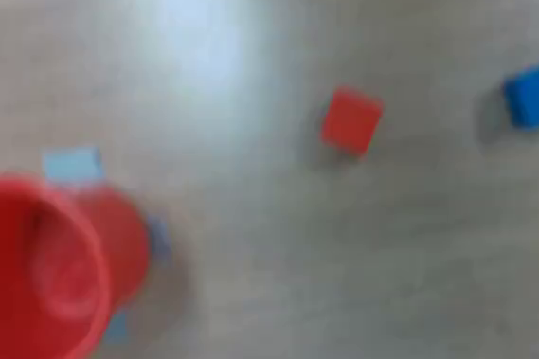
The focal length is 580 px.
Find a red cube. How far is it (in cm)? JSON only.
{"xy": [354, 115], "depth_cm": 29.1}
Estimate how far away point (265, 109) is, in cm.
31.9
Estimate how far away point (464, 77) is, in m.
0.307
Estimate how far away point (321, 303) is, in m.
0.334
